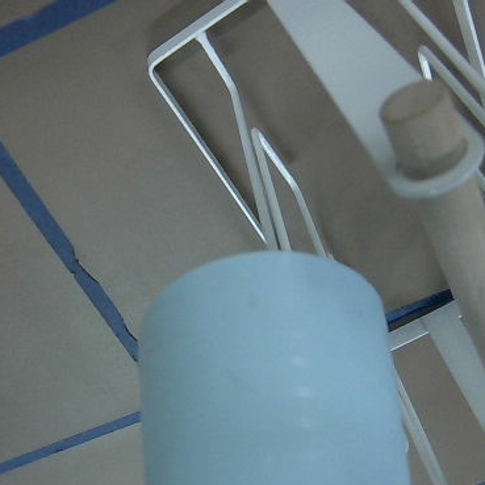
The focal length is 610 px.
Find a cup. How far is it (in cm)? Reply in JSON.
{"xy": [274, 433], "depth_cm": 12.5}
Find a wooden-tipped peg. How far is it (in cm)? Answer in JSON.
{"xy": [473, 283], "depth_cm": 14.0}
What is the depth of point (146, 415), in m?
0.148
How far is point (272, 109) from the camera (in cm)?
28.6
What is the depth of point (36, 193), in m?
0.298
